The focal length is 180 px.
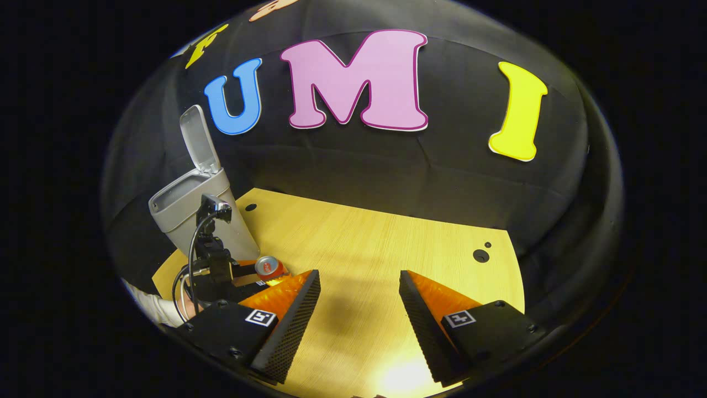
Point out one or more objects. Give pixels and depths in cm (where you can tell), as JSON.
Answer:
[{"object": "can", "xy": [269, 267]}, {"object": "worktop", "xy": [364, 249], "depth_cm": 46.3}]

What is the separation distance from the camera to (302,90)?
0.338 m

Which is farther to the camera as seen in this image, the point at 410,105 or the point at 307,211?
the point at 307,211

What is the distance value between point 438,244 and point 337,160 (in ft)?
1.309

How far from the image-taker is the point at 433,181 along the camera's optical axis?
42.9cm

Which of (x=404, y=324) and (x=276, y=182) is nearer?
(x=404, y=324)

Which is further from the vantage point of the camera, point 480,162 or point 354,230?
point 354,230

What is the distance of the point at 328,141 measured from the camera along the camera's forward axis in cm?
43.6

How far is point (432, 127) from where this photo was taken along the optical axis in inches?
12.82

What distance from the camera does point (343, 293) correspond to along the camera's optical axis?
348mm

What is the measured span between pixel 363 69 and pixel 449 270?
22.66 inches

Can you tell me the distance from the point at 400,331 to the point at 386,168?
44.1 cm

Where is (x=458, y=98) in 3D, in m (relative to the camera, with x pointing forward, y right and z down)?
(0.253, 0.211, -0.244)

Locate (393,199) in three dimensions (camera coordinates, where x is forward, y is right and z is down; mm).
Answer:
(528, 116, -13)

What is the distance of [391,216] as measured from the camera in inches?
22.53

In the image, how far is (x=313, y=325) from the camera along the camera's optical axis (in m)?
0.274

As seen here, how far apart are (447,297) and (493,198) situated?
0.452m

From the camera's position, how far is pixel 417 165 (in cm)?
41.0
